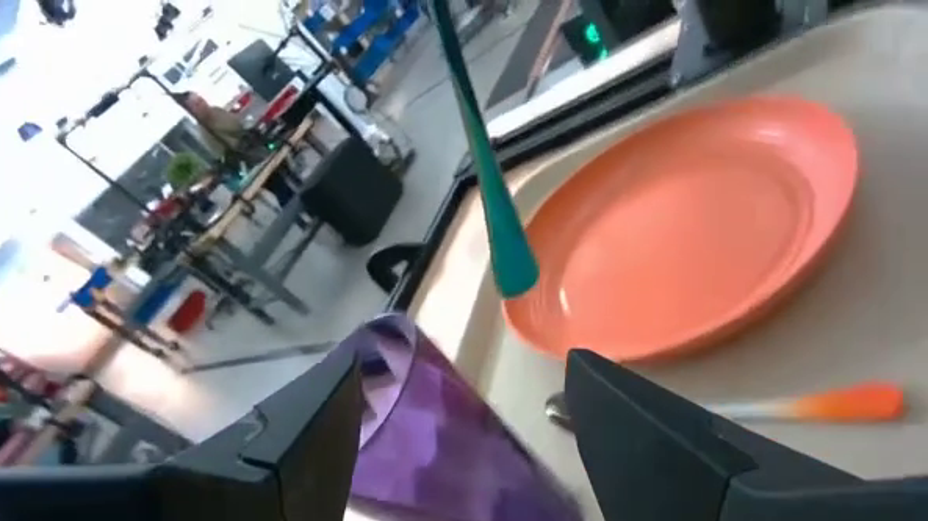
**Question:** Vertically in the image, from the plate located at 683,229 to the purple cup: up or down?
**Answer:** down

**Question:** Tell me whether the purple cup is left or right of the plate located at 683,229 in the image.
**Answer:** left

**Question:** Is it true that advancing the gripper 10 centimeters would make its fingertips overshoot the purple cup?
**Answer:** Yes

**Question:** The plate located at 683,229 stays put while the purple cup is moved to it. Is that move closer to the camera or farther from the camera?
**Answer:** farther

